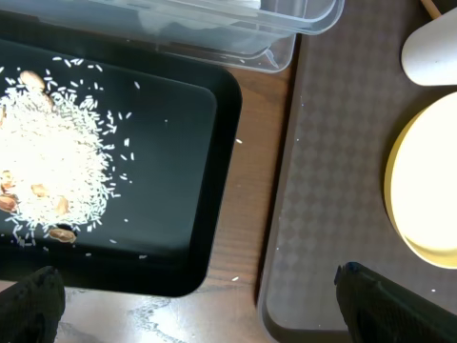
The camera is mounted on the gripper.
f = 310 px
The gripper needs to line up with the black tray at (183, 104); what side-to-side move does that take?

Left: 12 mm.

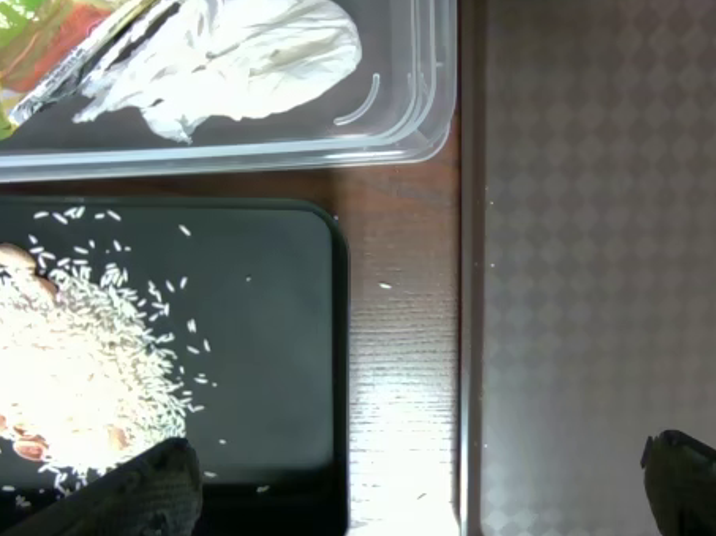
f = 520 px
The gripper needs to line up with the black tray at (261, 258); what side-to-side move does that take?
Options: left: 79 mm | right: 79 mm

left: 79 mm

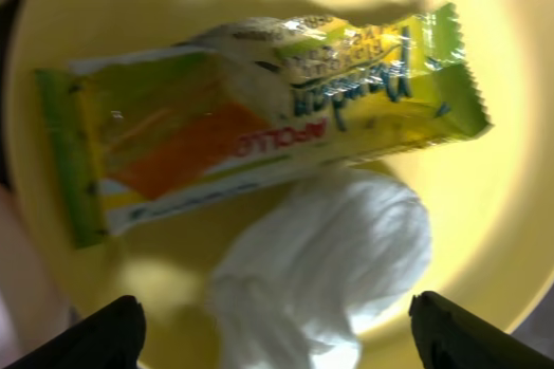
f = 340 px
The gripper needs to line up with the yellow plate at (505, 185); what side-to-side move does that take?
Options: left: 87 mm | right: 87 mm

right: 87 mm

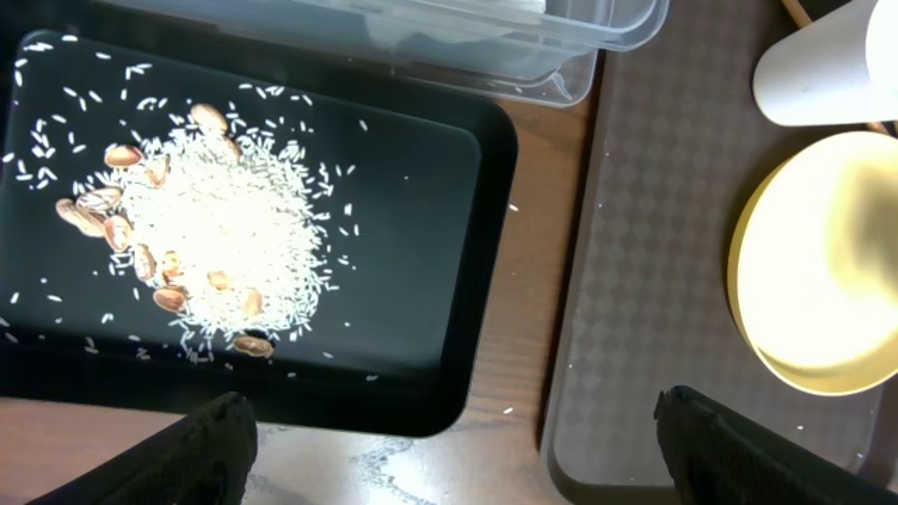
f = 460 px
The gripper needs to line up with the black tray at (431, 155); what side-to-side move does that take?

Left: 12 mm.

